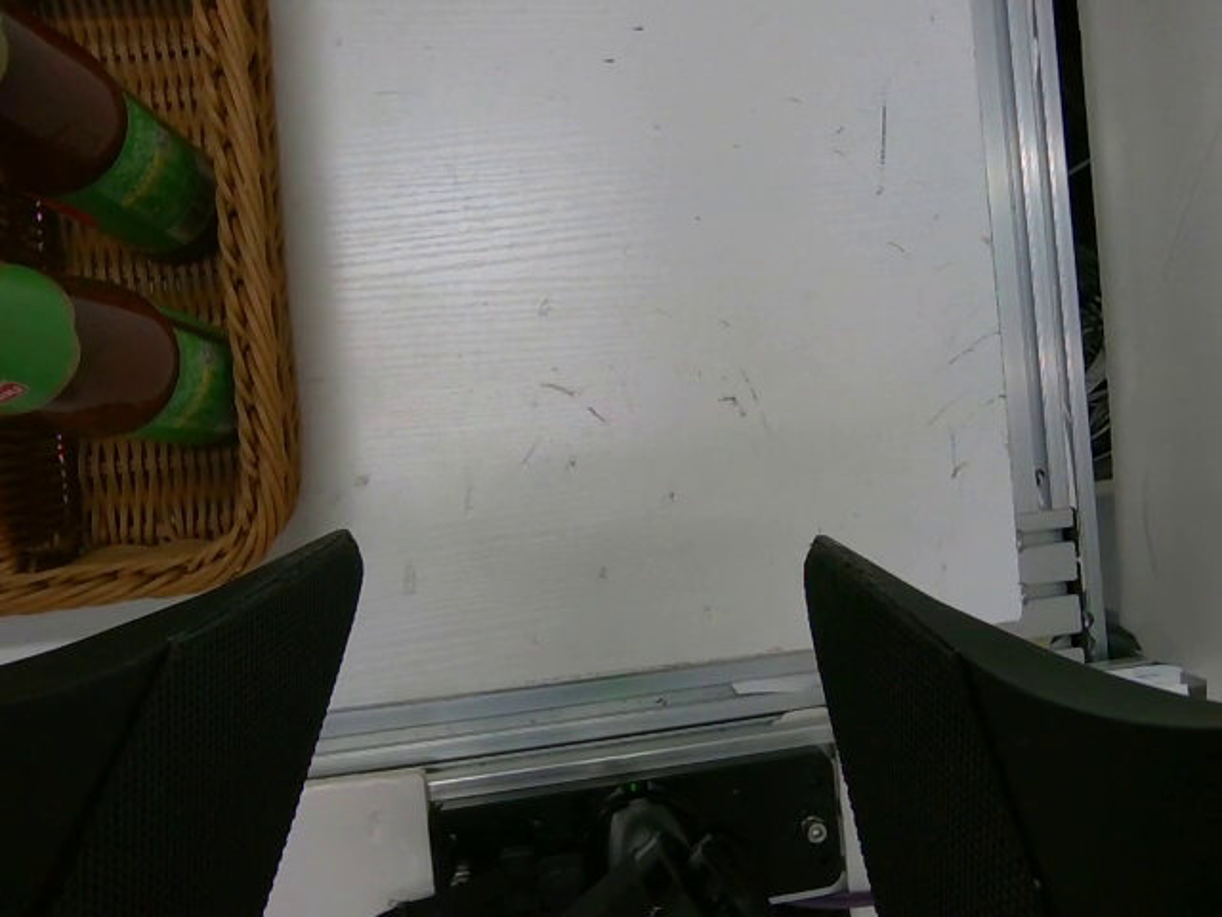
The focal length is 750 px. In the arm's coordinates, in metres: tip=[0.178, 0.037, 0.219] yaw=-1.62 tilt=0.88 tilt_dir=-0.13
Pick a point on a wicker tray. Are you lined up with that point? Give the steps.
Wicker tray: at (111, 520)
Where the gripper would land if lowered straight down: (553, 498)
Error right in the image ~ -0.198 m
Error up in the image ~ -0.010 m
Image right, in the arm's axes = (cos(yaw), sin(yaw)) = (cos(-1.62), sin(-1.62)) = (-0.049, -0.999)
Image up, in the arm's axes = (-sin(yaw), cos(yaw)) = (0.999, -0.049)
Move = error right * image right + error up * image up = -0.198 * (-0.049, -0.999) + (-0.010) * (0.999, -0.049) = (0.000, 0.198) m
Goal = tip + move = (0.178, 0.037) + (0.000, 0.198) = (0.178, 0.235) m
Length of the move = sqrt(0.000**2 + 0.198**2) = 0.198 m
Lined up (within 0.02 m)? 0.198 >= 0.02, so no
